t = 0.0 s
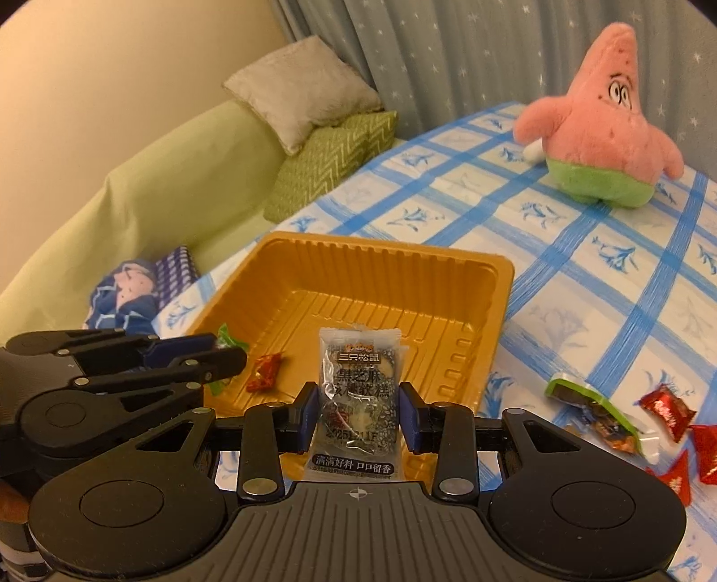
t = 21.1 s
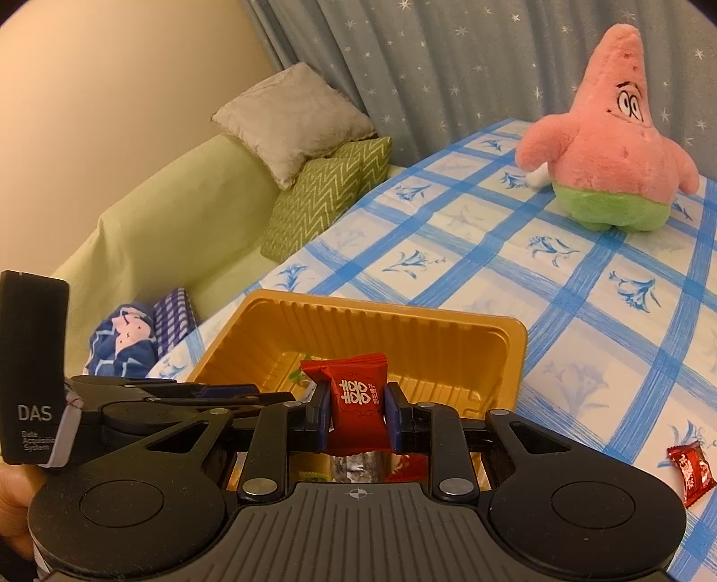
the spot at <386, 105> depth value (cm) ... 98.8
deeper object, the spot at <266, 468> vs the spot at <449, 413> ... spot at <449, 413>
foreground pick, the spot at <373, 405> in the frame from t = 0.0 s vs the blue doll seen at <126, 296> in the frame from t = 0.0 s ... spot at <373, 405> in the frame from t = 0.0 s
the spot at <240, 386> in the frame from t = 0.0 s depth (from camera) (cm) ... 32.7
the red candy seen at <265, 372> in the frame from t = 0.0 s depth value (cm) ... 31.2
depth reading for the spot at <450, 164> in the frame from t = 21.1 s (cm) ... 52.9
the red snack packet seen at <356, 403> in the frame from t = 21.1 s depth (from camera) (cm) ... 12.8
